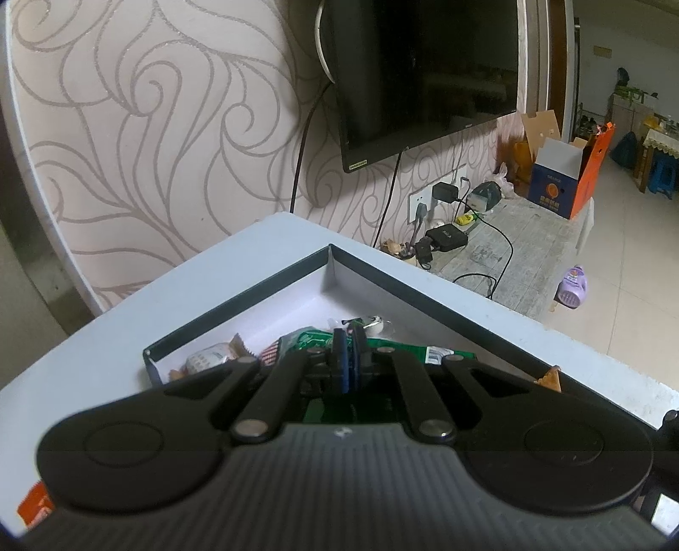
Prompt: Is pixel (470, 188) set back farther from the camera than pixel (455, 309)?
Response: Yes.

Prompt: How long would a straight line from pixel (455, 309) to pixel (521, 244) be? Measure in cm. Tell me briefly.
Response: Roughly 81.0 centimetres.

Prompt: From this vantage point, how far off is pixel (258, 93)? Measure in cm. Tell me briefly.
Response: Around 43.1 centimetres.

